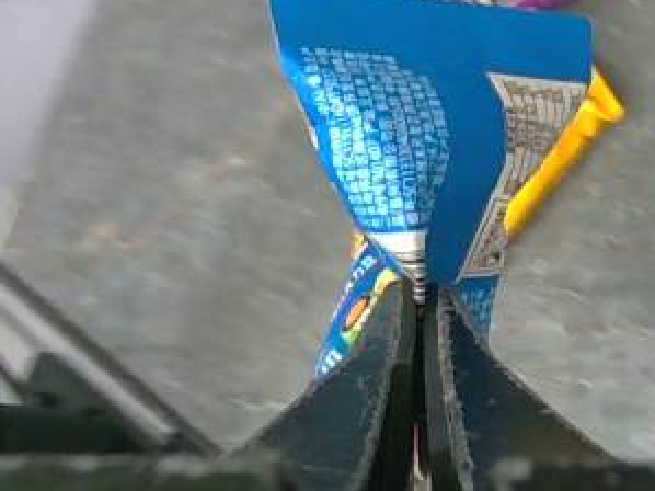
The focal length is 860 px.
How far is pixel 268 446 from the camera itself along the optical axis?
8.5 centimetres

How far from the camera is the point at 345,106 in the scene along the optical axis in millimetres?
135

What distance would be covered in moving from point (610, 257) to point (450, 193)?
0.614 ft

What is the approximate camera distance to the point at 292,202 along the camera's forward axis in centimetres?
44.1

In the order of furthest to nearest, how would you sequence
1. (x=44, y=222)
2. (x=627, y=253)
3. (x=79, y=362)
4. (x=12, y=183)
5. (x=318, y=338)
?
1. (x=12, y=183)
2. (x=44, y=222)
3. (x=79, y=362)
4. (x=318, y=338)
5. (x=627, y=253)

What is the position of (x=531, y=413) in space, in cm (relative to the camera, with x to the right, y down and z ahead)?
(2.1, 1.7, 8.9)

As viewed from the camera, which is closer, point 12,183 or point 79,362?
point 79,362

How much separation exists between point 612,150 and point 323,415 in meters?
0.254

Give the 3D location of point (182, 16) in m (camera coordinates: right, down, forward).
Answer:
(-0.094, -0.151, 0.568)

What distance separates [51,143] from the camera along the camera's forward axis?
2.146ft

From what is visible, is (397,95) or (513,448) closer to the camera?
(513,448)

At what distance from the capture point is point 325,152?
13.9 centimetres

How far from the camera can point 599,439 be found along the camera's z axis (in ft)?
0.964

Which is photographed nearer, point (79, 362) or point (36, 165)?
point (79, 362)

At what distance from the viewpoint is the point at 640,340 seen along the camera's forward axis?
290 millimetres

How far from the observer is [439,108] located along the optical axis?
14.0 centimetres

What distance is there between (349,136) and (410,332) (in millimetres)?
34

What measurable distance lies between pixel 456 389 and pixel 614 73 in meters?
0.259

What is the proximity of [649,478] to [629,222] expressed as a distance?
288 mm

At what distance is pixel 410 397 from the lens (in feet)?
0.324

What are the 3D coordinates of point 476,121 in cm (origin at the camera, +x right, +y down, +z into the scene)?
(2.5, -2.1, 14.3)

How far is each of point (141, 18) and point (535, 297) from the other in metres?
0.393

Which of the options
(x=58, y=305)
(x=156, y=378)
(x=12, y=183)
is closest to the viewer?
(x=156, y=378)
